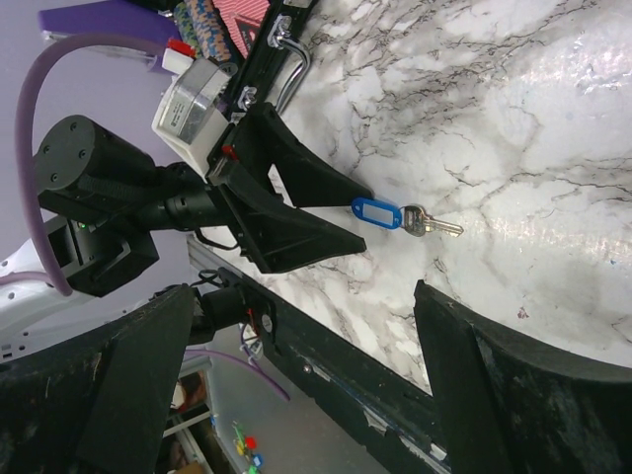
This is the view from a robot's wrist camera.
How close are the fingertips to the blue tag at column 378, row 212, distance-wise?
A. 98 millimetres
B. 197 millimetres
B

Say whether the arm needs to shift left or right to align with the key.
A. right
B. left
A

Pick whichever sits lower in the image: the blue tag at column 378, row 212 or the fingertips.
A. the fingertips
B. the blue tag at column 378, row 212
A

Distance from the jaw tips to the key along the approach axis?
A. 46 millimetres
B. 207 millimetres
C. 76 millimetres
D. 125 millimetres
D

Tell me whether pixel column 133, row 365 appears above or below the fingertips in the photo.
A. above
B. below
B

